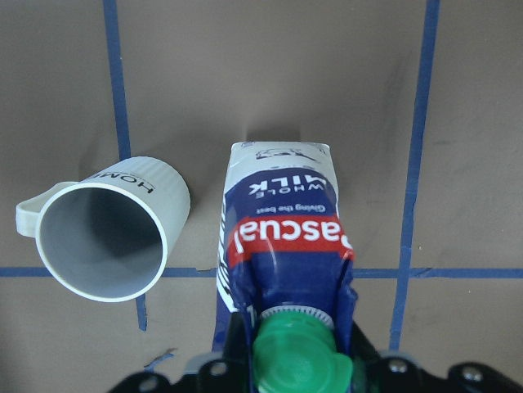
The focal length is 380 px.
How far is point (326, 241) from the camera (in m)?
0.142
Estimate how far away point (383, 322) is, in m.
0.361
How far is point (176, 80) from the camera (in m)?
0.299
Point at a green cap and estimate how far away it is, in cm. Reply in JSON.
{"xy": [294, 360], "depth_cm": 12.5}
